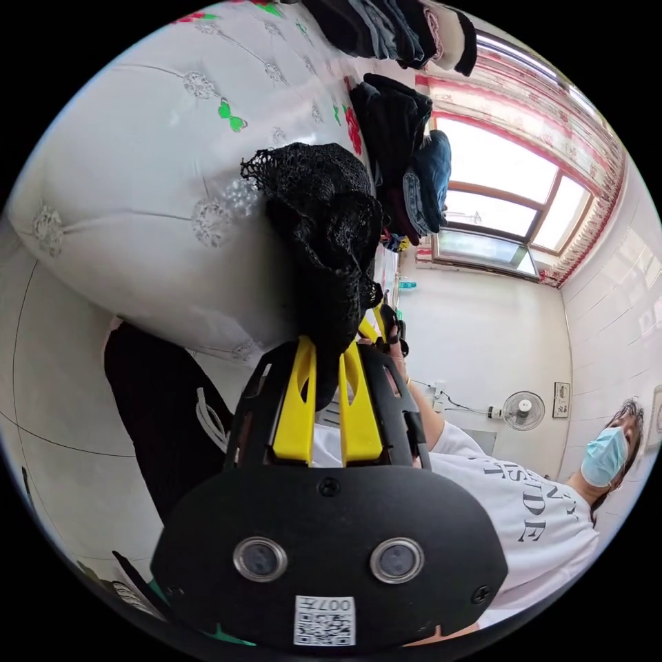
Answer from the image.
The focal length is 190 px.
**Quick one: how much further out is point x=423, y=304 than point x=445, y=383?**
0.33 metres

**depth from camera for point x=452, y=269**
2.12 metres

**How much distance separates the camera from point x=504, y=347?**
1.71 metres

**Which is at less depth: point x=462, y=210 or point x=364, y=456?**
Point x=364, y=456

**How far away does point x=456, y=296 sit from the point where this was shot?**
2.07 metres

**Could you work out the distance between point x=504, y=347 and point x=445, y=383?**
0.86 metres

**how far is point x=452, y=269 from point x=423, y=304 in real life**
0.63 metres

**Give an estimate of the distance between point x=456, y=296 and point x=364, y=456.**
2.57 metres

